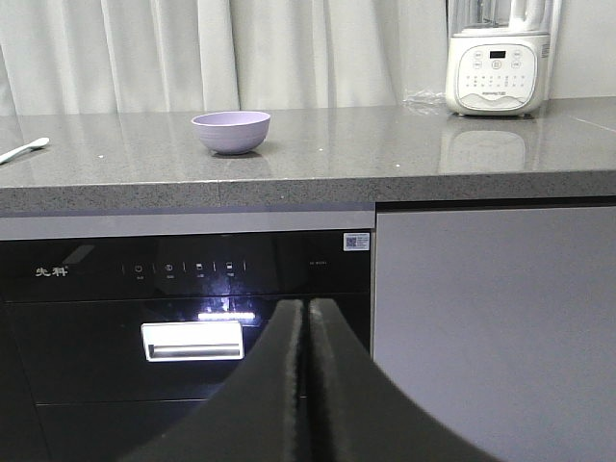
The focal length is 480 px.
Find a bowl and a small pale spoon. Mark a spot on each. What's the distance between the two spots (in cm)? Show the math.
Bowl: at (232, 132), depth ≈ 76.3 cm
Small pale spoon: at (41, 141), depth ≈ 91.4 cm
Difference in the image plane ≈ 38.1 cm
Depth difference = 91.4 − 76.3 = 15.1 cm
Distance = √(difference in the image plane² + depth difference²) = √(38.1² + 15.1²) = 41.0 cm
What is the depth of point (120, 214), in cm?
70.8
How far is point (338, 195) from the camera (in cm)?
68.5
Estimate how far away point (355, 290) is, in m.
0.76
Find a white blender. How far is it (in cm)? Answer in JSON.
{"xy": [499, 38], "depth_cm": 96.6}
